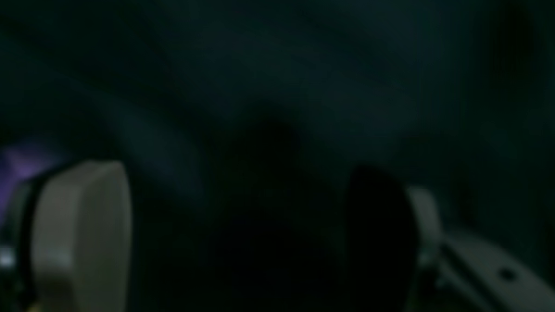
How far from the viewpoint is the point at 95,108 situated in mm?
190

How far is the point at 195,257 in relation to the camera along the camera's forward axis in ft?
0.554

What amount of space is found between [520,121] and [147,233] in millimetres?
128

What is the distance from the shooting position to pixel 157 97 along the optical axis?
186mm

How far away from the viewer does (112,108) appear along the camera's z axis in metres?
0.188

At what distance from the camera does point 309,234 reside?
167 millimetres

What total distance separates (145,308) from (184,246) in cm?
3.1

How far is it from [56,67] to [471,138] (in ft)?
0.505

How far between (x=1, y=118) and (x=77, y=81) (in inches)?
1.40

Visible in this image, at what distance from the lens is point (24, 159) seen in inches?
7.54

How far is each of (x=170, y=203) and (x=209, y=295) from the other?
35mm

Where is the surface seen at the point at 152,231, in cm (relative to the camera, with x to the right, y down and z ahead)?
(-4.4, 2.7, 17.4)

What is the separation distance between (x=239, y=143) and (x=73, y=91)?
71 millimetres

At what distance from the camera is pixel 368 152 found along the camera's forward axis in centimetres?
17.4

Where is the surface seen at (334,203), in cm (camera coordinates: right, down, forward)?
(1.8, 1.6, 16.9)

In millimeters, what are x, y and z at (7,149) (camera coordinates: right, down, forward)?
(-107, -3, 194)

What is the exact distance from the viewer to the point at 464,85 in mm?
177

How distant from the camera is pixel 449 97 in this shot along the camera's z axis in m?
0.177
